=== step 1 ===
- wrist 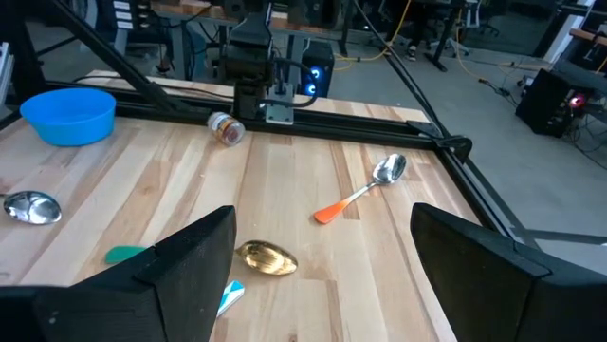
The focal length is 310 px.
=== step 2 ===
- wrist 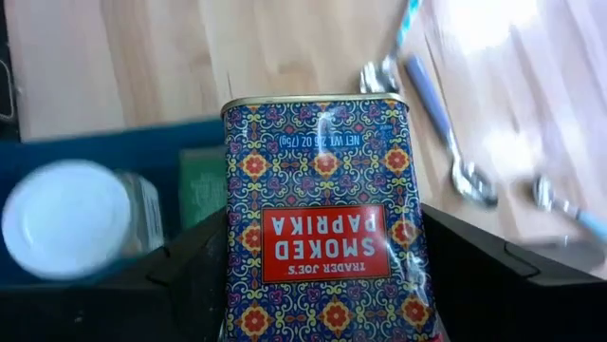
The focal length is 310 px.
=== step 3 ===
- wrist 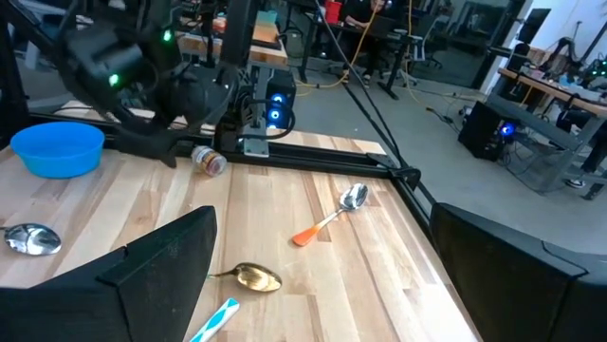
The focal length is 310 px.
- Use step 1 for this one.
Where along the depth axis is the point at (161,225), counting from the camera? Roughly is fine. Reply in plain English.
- Its depth is about 0.37m.
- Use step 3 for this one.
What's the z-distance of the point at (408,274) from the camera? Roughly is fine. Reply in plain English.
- Estimated at 0.47m.
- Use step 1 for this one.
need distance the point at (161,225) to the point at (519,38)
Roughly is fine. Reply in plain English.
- About 6.09m apart.
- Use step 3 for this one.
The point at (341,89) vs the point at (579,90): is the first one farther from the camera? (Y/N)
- Y.
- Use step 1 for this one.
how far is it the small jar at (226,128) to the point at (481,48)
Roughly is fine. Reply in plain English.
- Around 5.67m.
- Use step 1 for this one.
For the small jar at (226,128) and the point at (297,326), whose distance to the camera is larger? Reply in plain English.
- The small jar at (226,128) is further.
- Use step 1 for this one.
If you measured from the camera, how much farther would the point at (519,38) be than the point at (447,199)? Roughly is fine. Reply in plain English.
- It's 4.32m farther away.
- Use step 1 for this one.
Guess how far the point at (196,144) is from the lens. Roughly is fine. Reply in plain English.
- 0.51m from the camera.
